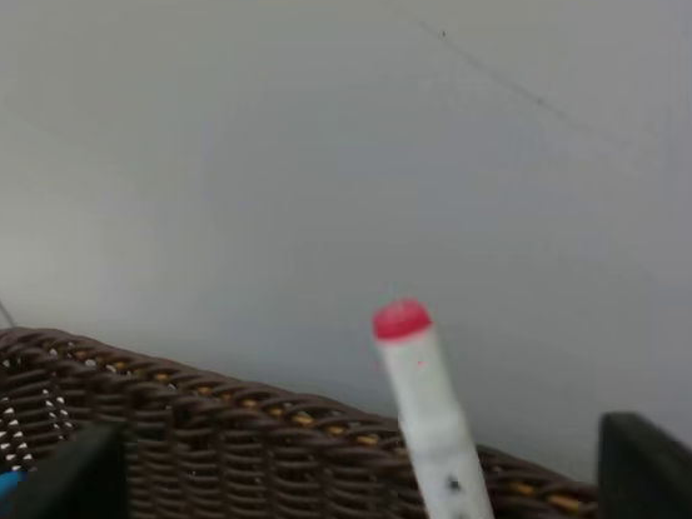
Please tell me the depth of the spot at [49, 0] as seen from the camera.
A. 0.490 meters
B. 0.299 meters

B.

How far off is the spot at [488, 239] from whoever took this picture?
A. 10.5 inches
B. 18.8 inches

A.

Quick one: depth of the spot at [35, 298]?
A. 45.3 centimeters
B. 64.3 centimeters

A.

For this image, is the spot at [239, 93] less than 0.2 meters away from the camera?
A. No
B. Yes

A.

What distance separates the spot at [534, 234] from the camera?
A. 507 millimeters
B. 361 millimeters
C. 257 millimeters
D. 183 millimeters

C.

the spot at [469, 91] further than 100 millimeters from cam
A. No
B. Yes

B.

